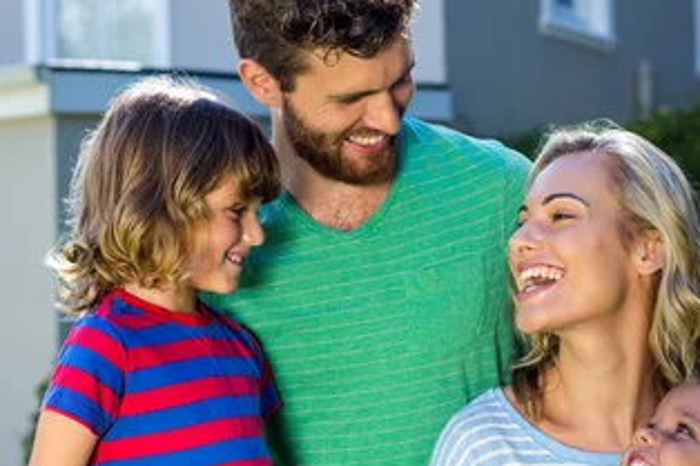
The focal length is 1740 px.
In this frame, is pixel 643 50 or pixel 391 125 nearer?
pixel 391 125

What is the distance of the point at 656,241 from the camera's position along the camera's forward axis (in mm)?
2762

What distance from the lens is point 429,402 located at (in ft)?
9.49

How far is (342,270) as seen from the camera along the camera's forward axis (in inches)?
117

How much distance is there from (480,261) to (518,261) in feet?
0.72

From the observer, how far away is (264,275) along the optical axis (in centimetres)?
298

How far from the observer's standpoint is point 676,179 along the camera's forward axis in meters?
2.79

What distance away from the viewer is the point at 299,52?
114 inches

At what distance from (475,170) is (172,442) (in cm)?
74

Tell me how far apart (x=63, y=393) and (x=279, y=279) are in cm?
49

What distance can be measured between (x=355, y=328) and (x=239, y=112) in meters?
0.41

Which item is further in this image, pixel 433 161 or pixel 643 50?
pixel 643 50

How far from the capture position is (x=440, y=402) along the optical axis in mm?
2894

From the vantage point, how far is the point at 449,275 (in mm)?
2937

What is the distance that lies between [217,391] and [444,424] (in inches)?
15.4

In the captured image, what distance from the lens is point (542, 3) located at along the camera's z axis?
12.5 metres

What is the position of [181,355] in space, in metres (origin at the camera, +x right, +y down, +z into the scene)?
(-0.27, 0.20, 2.77)

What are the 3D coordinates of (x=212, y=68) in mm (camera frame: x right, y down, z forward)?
(-945, -1136, 12022)

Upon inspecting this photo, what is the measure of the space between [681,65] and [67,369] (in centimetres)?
1247

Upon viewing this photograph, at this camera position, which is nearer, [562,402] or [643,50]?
[562,402]

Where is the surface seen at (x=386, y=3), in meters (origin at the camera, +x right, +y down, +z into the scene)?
(0.06, -0.37, 2.86)
